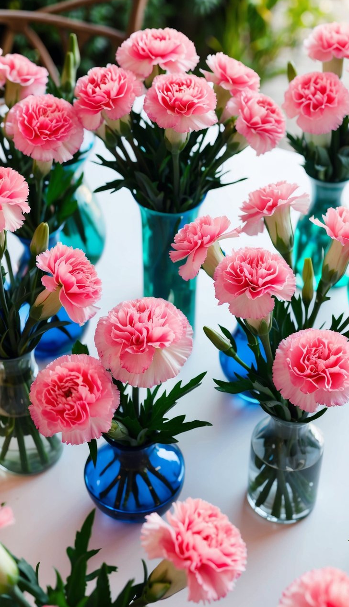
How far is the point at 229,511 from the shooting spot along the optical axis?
76 cm

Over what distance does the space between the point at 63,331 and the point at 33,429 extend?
0.12 m

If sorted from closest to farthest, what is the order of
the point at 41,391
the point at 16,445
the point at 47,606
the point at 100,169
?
1. the point at 47,606
2. the point at 41,391
3. the point at 16,445
4. the point at 100,169

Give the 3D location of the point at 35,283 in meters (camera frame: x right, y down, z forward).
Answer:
(-0.14, -0.02, 0.70)

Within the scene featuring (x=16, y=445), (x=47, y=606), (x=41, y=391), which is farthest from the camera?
(x=16, y=445)

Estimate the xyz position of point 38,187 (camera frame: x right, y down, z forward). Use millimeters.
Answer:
(-165, -140, 828)

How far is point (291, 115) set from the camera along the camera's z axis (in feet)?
2.76

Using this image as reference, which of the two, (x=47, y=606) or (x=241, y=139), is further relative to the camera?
(x=241, y=139)

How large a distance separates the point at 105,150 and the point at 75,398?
83 centimetres

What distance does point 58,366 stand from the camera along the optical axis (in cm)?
56

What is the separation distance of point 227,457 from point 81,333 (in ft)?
0.88

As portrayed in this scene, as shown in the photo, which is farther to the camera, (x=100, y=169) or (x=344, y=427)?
(x=100, y=169)

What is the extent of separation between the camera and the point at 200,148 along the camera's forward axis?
826 mm

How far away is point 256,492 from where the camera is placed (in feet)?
2.45

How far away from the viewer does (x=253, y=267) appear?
578 mm

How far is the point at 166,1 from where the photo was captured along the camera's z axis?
10.0ft

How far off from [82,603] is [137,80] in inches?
22.5

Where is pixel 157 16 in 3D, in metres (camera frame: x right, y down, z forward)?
(-0.07, -1.22, 2.89)

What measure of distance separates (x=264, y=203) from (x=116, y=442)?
27 centimetres

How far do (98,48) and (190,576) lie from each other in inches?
110

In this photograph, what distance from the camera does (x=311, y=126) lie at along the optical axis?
82 cm

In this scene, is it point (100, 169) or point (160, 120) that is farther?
point (100, 169)

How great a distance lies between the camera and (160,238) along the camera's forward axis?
864 millimetres
